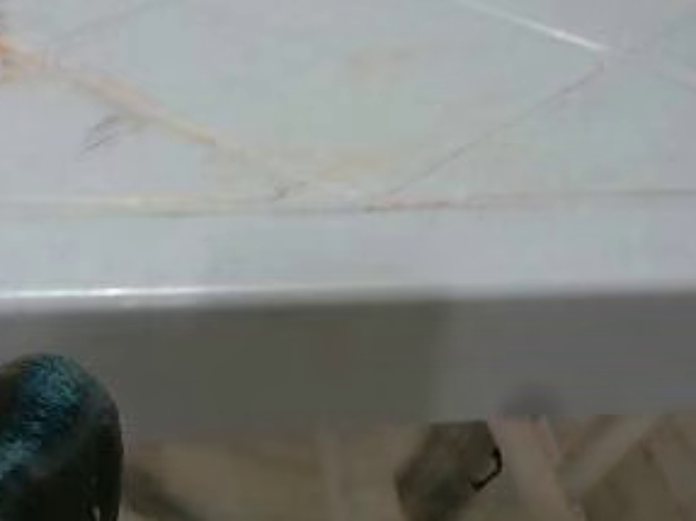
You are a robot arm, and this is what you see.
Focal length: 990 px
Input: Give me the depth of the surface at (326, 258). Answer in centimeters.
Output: about 22.0cm
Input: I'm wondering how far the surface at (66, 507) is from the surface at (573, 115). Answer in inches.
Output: about 8.5in
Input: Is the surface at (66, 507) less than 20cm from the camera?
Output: yes
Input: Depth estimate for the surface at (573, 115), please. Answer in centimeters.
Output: about 27.2cm
